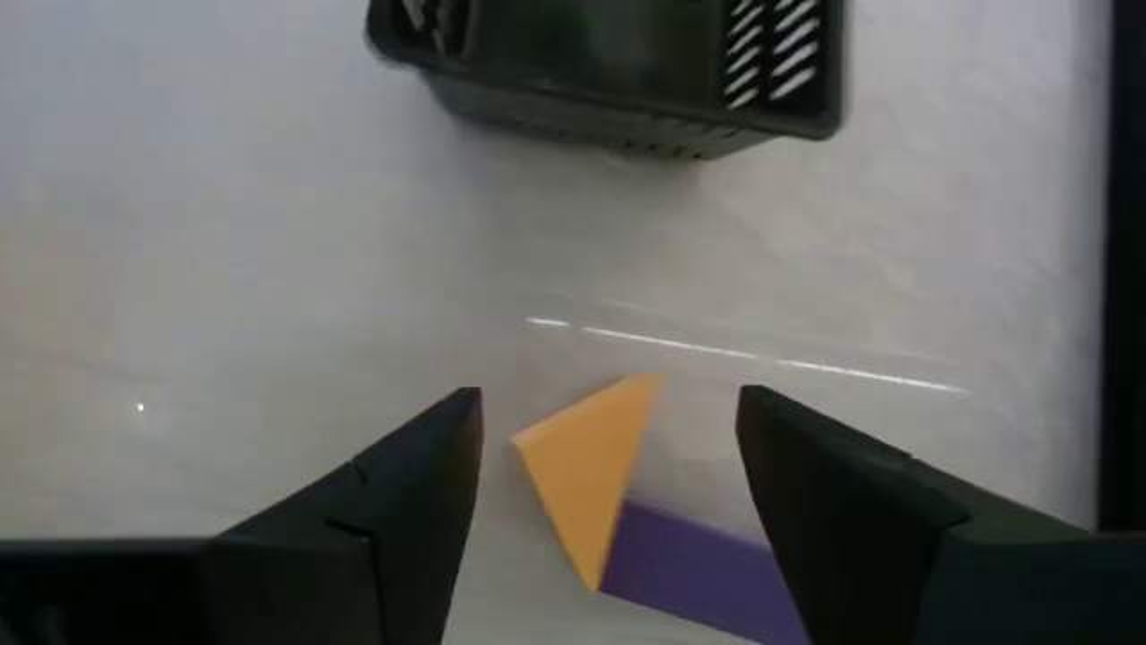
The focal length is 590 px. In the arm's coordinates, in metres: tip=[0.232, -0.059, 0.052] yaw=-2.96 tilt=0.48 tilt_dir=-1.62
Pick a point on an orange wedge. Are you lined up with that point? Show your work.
Orange wedge: at (590, 470)
Spot straight below the gripper: (593, 409)
Gap right in the picture ≈ -0.002 m
Gap up in the picture ≈ -0.015 m
Picture right, in the arm's axes = (cos(yaw), sin(yaw)) = (cos(-2.96), sin(-2.96)) = (-0.984, -0.181)
Picture up, in the arm's axes = (-sin(yaw), cos(yaw)) = (0.181, -0.984)
Move = gap right × picture right + gap up × picture up = -0.002 × (-0.984, -0.181) + (-0.015) × (0.181, -0.984) = (-0.001, 0.015) m
Goal = tip + move = (0.232, -0.059) + (-0.001, 0.015) = (0.231, -0.044) m
Length of the move = √((-0.001)² + 0.015²) = 0.015 m
Lined up (within 0.02 m)? 0.015 < 0.02, so yes
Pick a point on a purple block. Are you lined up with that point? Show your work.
Purple block: at (702, 572)
Spot straight below the gripper: (593, 409)
Gap right in the picture ≈ 0.036 m
Gap up in the picture ≈ -0.048 m
Picture right, in the arm's axes = (cos(yaw), sin(yaw)) = (cos(-2.96), sin(-2.96)) = (-0.984, -0.181)
Picture up, in the arm's axes = (-sin(yaw), cos(yaw)) = (0.181, -0.984)
Move = gap right × picture right + gap up × picture up = 0.036 × (-0.984, -0.181) + (-0.048) × (0.181, -0.984) = (-0.044, 0.041) m
Goal = tip + move = (0.232, -0.059) + (-0.044, 0.041) = (0.188, -0.018) m
Length of the move = √((-0.044)² + 0.041²) = 0.060 m
Lined up (within 0.02 m)? 0.060 ≥ 0.02, so no
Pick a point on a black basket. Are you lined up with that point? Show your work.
Black basket: at (609, 70)
Spot straight below the gripper: (593, 409)
Gap right in the picture ≈ 0.009 m
Gap up in the picture ≈ 0.106 m
Picture right, in the arm's axes = (cos(yaw), sin(yaw)) = (cos(-2.96), sin(-2.96)) = (-0.984, -0.181)
Picture up, in the arm's axes = (-sin(yaw), cos(yaw)) = (0.181, -0.984)
Move = gap right × picture right + gap up × picture up = 0.009 × (-0.984, -0.181) + 0.106 × (0.181, -0.984) = (0.010, -0.106) m
Goal = tip + move = (0.232, -0.059) + (0.010, -0.106) = (0.242, -0.165) m
Length of the move = √(0.010² + (-0.106)²) = 0.106 m
Lined up (within 0.02 m)? 0.106 ≥ 0.02, so no
